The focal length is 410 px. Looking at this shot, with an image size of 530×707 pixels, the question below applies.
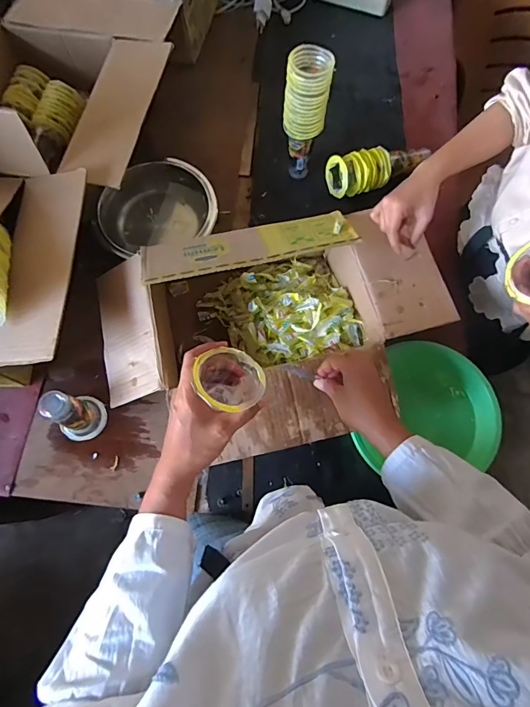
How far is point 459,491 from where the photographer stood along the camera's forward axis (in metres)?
0.428

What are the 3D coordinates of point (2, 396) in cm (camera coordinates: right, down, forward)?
(-45.8, 7.6, 71.3)

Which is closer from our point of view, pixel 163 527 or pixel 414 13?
pixel 163 527

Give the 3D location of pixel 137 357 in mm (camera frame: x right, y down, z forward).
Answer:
(-199, 7, 638)

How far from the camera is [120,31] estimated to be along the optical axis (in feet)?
2.553

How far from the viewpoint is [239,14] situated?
985 mm

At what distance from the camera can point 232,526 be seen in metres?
0.621

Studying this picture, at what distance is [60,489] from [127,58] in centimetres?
77.3

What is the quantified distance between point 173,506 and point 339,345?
405 millimetres

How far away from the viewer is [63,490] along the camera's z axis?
66.7 cm

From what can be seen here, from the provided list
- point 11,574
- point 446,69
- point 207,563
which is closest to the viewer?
point 207,563

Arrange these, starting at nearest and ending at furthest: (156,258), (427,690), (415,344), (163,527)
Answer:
1. (427,690)
2. (163,527)
3. (156,258)
4. (415,344)

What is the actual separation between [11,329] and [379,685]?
0.620m

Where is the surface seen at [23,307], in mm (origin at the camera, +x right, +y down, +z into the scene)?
(-364, -69, 615)

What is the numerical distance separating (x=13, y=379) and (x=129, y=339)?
0.709 feet

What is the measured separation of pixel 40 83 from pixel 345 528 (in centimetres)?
100.4

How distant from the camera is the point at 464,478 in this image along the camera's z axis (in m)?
0.438

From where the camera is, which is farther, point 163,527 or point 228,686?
point 163,527

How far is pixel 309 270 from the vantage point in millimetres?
775

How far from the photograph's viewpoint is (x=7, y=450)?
688 millimetres

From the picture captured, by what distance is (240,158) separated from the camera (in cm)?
89.7

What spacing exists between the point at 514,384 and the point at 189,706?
158.1 centimetres
